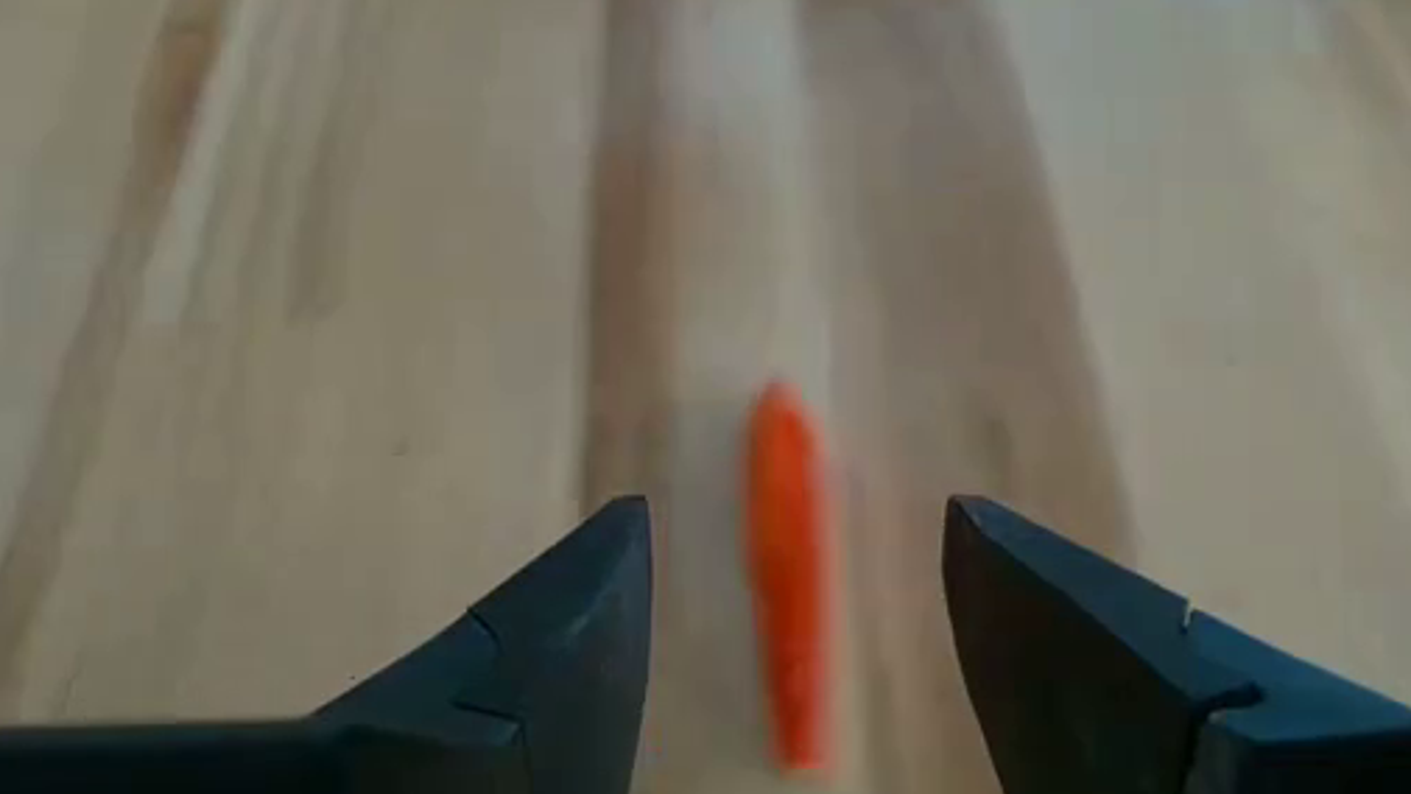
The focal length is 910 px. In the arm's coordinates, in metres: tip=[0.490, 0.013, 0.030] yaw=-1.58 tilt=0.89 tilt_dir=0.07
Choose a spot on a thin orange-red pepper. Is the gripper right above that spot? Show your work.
Thin orange-red pepper: at (783, 577)
Spot straight below the gripper: (816, 595)
Gap right in the picture ≈ -0.004 m
Gap up in the picture ≈ 0.003 m
Picture right, in the arm's axes = (cos(yaw), sin(yaw)) = (cos(-1.58), sin(-1.58)) = (-0.009, -1.000)
Picture up, in the arm's axes = (-sin(yaw), cos(yaw)) = (1.000, -0.009)
Move = gap right · picture right + gap up · picture up = -0.004 · (-0.009, -1.000) + 0.003 · (1.000, -0.009) = (0.003, 0.004) m
Goal = tip + move = (0.490, 0.013) + (0.003, 0.004) = (0.493, 0.017) m
Distance to move = √(0.003² + 0.004²) = 0.005 m
Lined up (within 0.02 m)? 0.005 < 0.02, so yes
